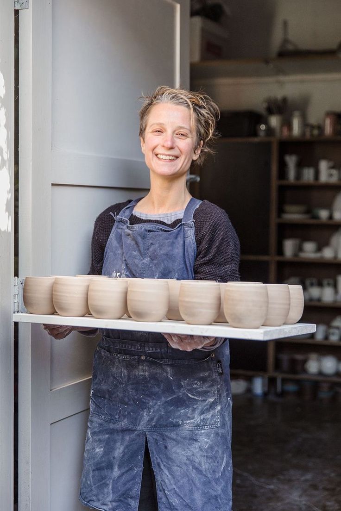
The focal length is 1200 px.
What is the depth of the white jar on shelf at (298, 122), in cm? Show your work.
Edges: (297, 110), (297, 137)
Real size ~ 16.1 cm
Size in pixels = 137 - 110 = 27 px
Distance from the camera = focal length * real size / size in pixels = 1200 * 16.1 / 27 = 715.6 cm
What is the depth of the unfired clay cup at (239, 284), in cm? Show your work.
Edges: (219, 284), (263, 284)
Real size ~ 10.0 cm
Size in pixels = 263 - 219 = 44 px
Distance from the camera = focal length * real size / size in pixels = 1200 * 10.0 / 44 = 272.7 cm
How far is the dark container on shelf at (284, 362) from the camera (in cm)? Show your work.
Edges: (284, 353), (284, 373)
Real size ~ 11.8 cm
Size in pixels = 373 - 353 = 20 px
Distance from the camera = focal length * real size / size in pixels = 1200 * 11.8 / 20 = 708.0 cm
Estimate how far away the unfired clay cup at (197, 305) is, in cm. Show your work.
Edges: (199, 281), (199, 324)
Real size ~ 9.9 cm
Size in pixels = 324 - 281 = 43 px
Distance from the camera = focal length * real size / size in pixels = 1200 * 9.9 / 43 = 276.3 cm
